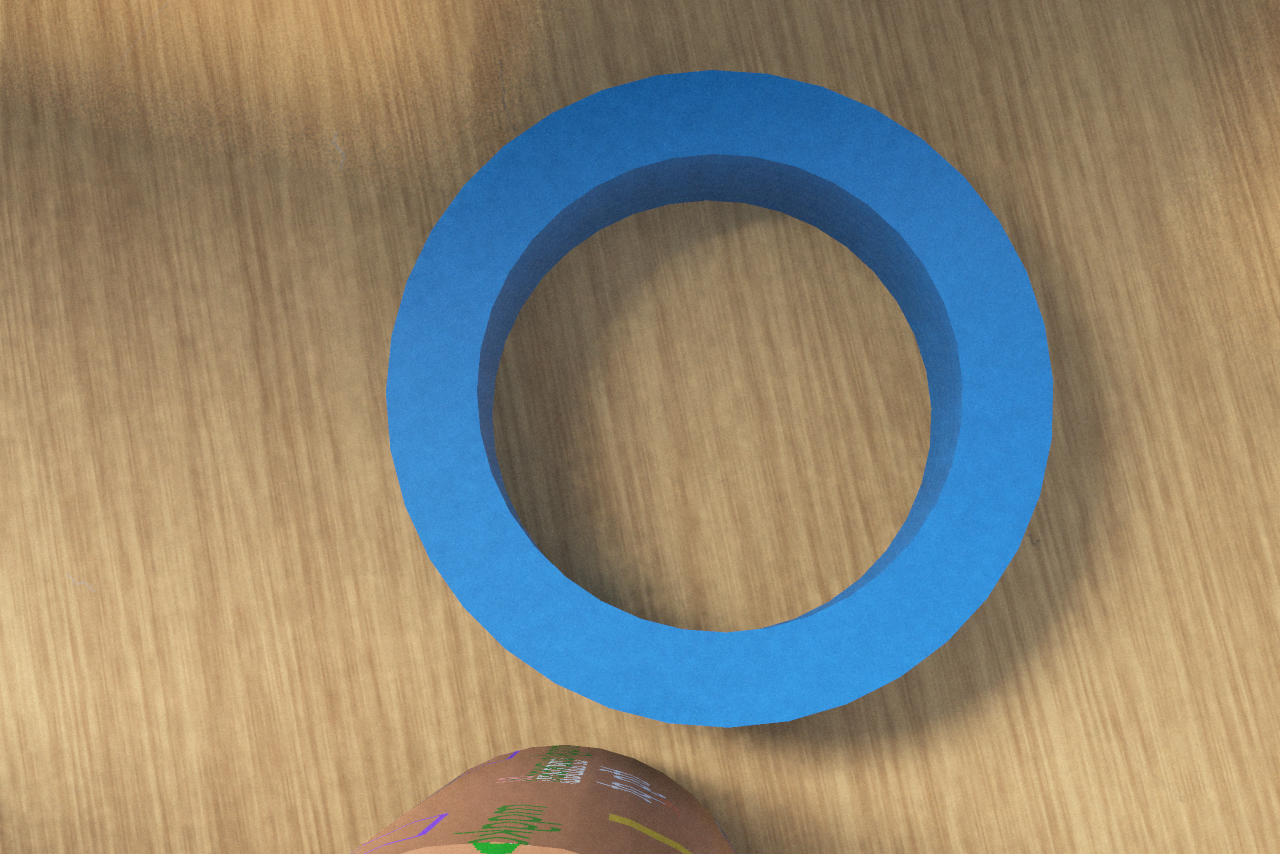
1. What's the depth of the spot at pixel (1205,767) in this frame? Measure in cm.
23.7cm
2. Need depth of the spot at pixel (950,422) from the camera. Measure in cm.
22.9cm
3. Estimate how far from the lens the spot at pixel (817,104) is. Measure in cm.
22.9cm
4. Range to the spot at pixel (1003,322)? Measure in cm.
22.4cm
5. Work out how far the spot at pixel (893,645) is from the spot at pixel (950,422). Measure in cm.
3.8cm
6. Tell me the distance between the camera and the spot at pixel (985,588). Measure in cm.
21.7cm
